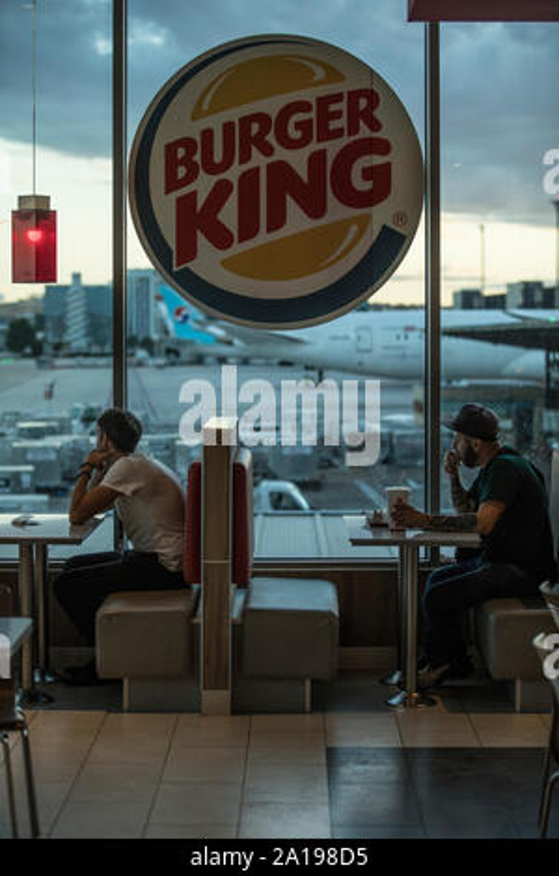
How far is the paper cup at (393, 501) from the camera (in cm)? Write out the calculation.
Edges: (392, 486), (394, 528)
Physical size ≈ 18.3 cm
Apparent size = √((394 - 392)² + (528 - 486)²) = 42 px
Focal length ≈ 1190 px
Distance from the camera = focal length × physical size / apparent size = 1190 × 18.3 / 42 = 518.5 cm
